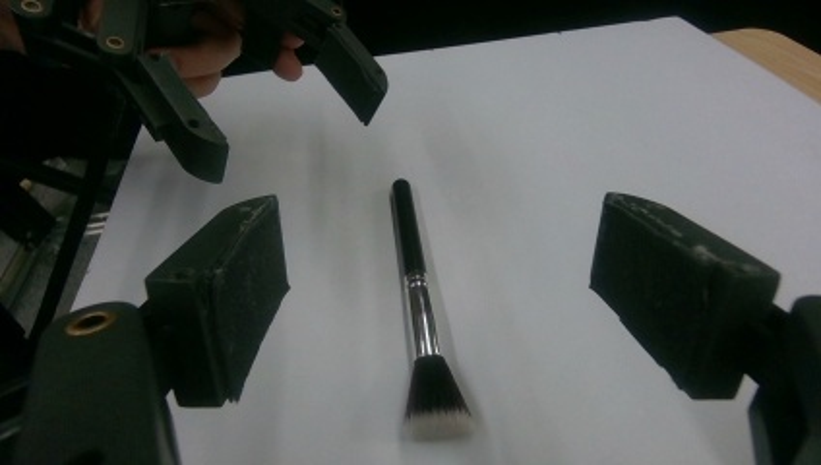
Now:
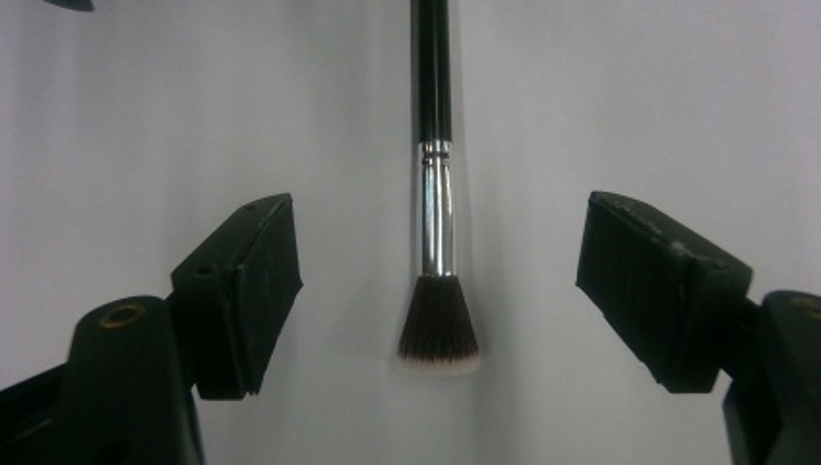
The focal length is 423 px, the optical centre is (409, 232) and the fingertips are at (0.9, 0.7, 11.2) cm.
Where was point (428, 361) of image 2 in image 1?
[429, 413]
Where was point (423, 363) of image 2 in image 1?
[423, 414]
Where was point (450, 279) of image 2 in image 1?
[438, 357]
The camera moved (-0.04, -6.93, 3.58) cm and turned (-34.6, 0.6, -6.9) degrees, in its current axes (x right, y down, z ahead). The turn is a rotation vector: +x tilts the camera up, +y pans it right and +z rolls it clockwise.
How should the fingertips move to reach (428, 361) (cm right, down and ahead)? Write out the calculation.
Match in image 1: (429, 413)
Lens distortion: small
Corrected for the turn = (429, 413) rotated by (34.6, -0.6, 6.9) degrees = (418, 148)
Disparity in y = 148 - 361 = -213 px
Pixels from centre = 148 - 232 = -84 px
Depth = (focal length · move down - pixels from centre · move ahead) / disparity = (423 · (-6.93) - (-84) · 3.58) / (-213) = (-2931.39 - (-300.72)) / (-213) = -2630.67 / (-213) = 12.4 cm
Right of the camera = (x - centre x) · depth / focal length = (428 - 409) · 12.4 / 423 = 0.6 cm
Down from the camera = (y - centre y) · depth / focal length = (361 - 232) · 12.4 / 423 = 3.8 cm
Offset = (right, down, depth) - fingertips = (0.6, 3.8, 12.4) - (0.9, 0.7, 11.2) = (-0.3, 3.1, 1.2) cm
Between the fingers? no
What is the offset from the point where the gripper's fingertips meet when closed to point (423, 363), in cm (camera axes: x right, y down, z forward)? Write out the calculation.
Match in image 1: (423, 414)
Lens distortion: small
Corrected for the turn = (423, 414) rotated by (34.6, -0.6, 6.9) degrees = (412, 148)
Disparity in y = 148 - 363 = -215 px
Pixels from centre = 148 - 232 = -84 px
Depth = (focal length · move down - pixels from centre · move ahead) / disparity = (423 · (-6.93) - (-84) · 3.58) / (-215) = (-2931.39 - (-300.72)) / (-215) = -2630.67 / (-215) = 12.2 cm
Right of the camera = (x - centre x) · depth / focal length = (423 - 409) · 12.2 / 423 = 0.4 cm
Down from the camera = (y - centre y) · depth / focal length = (363 - 232) · 12.2 / 423 = 3.8 cm
Offset = (right, down, depth) - fingertips = (0.4, 3.8, 12.2) - (0.9, 0.7, 11.2) = (-0.5, 3.1, 1.0) cm
Between the fingers? no
